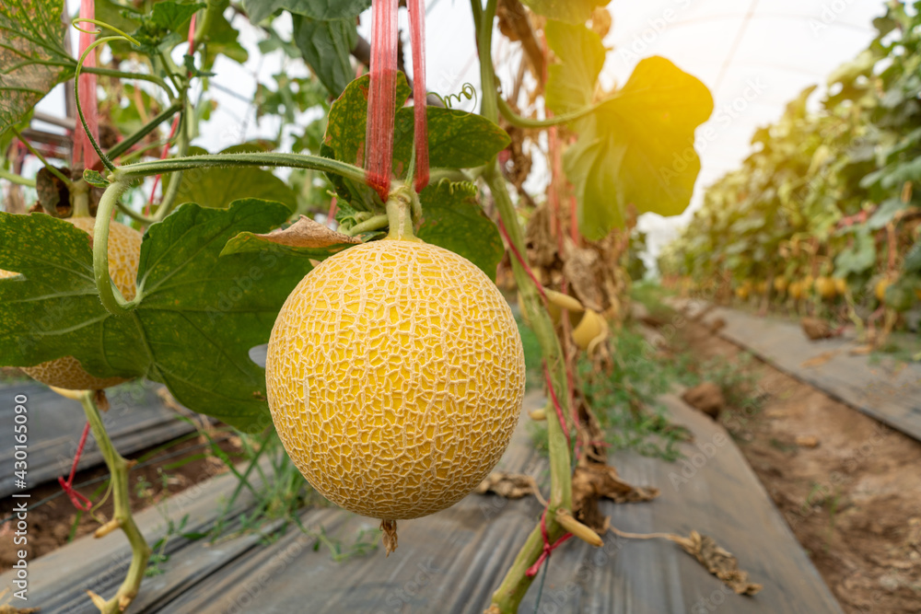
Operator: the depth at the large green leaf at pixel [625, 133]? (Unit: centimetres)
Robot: 44cm
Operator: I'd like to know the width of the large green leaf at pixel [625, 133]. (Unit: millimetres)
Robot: 150mm
